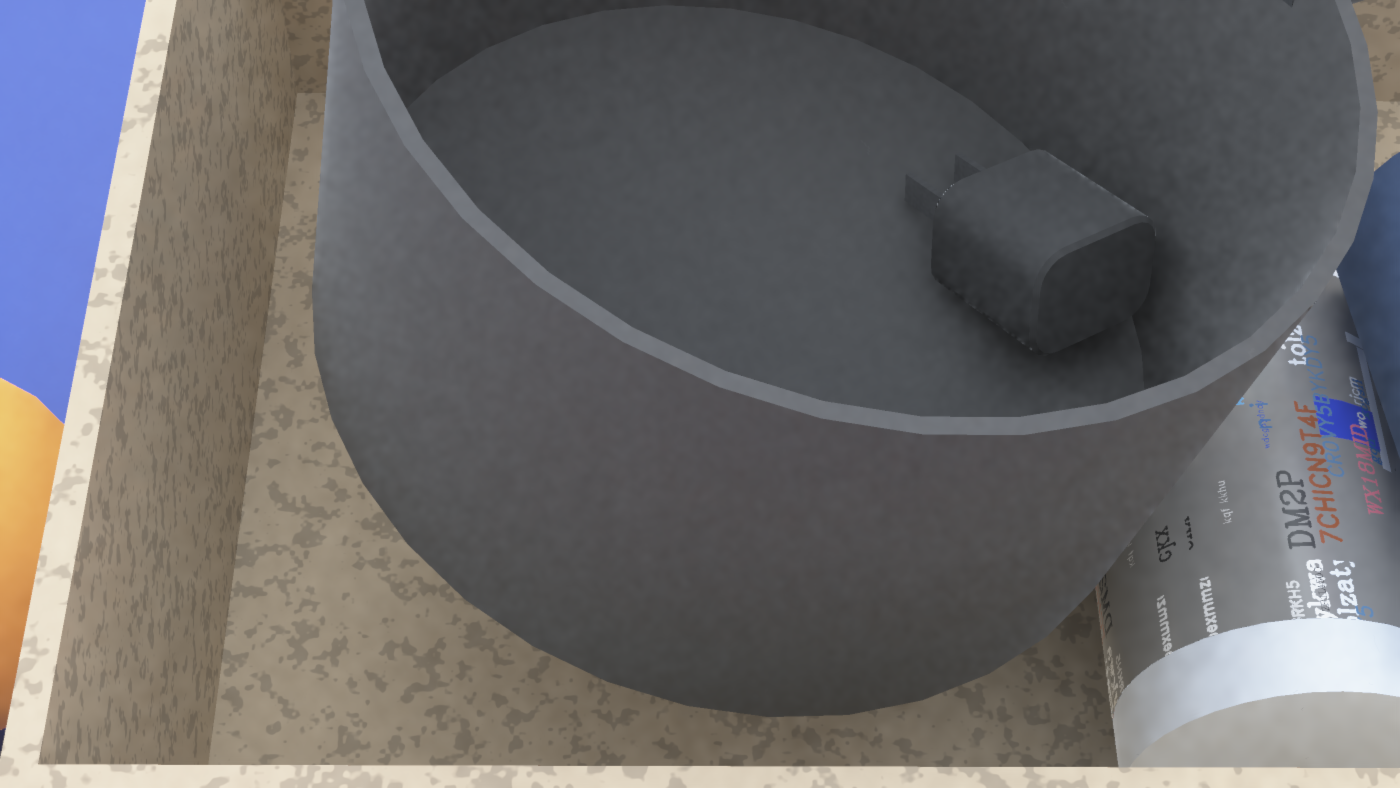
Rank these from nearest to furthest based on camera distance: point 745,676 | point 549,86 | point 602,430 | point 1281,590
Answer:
point 602,430 < point 745,676 < point 1281,590 < point 549,86

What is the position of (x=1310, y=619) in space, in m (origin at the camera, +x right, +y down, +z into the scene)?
(0.110, 0.041, 0.422)

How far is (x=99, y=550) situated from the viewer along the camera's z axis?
14.97 inches

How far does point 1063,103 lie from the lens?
0.473 meters

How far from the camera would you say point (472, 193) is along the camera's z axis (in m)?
0.451

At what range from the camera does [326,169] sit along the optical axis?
0.391 meters

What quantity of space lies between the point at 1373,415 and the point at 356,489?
21.5 centimetres

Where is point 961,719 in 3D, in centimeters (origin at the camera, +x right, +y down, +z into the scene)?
(5.4, 6.7, 48.3)

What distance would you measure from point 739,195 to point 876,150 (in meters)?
0.033

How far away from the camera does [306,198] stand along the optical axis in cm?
56.5

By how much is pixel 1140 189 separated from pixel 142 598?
8.08 inches

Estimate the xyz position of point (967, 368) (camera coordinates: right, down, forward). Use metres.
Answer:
(0.052, -0.005, 0.452)

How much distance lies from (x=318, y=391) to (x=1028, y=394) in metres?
0.169

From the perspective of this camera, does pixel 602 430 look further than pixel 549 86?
No

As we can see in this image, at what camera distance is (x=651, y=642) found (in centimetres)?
38.8

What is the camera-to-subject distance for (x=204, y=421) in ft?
1.535

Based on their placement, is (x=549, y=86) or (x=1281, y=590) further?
(x=549, y=86)

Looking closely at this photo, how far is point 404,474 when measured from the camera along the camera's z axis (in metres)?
0.396

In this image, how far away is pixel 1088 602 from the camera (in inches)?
19.70

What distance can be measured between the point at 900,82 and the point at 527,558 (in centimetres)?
15.8

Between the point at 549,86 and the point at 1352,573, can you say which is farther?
the point at 549,86

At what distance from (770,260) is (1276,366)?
10.0 centimetres

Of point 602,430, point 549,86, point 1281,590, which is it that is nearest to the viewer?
point 602,430
